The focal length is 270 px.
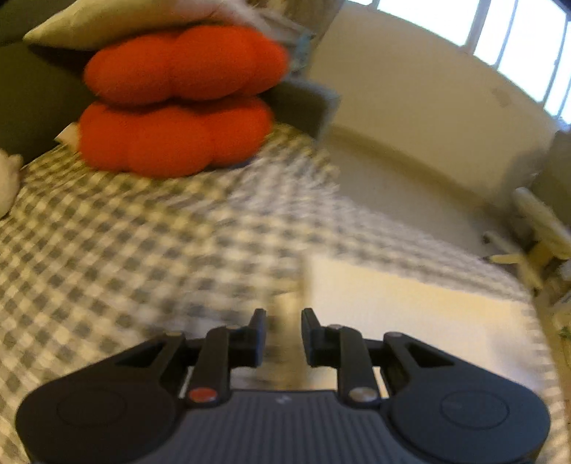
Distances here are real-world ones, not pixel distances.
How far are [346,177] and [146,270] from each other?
57.79 inches

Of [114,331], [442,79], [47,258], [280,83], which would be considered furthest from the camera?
[442,79]

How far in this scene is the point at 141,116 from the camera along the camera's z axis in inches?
13.91

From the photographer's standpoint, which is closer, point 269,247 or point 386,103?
point 269,247

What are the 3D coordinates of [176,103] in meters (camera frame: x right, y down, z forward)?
(-0.172, -0.208, 0.378)

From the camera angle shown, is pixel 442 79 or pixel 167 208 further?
pixel 442 79

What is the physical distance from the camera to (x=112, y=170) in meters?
0.35

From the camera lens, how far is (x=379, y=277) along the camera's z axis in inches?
11.54

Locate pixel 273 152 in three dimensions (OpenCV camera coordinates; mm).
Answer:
(-24, -163, 543)

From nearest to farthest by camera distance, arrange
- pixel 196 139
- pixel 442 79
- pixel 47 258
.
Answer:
pixel 47 258
pixel 196 139
pixel 442 79

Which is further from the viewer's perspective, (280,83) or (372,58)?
(372,58)

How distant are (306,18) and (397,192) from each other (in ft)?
4.59

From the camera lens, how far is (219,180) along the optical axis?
1.318 ft

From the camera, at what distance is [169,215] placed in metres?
0.33

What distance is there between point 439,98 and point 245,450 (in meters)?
2.29

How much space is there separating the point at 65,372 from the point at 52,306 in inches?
3.08

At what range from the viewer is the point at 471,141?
1.75 metres

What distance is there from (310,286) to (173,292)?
0.14m

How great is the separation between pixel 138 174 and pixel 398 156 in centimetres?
210.0

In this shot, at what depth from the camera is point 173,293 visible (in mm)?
253

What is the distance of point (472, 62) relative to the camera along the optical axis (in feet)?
4.64

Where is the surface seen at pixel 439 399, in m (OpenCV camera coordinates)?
(0.038, 0.040, 0.050)

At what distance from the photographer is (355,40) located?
165.0 cm
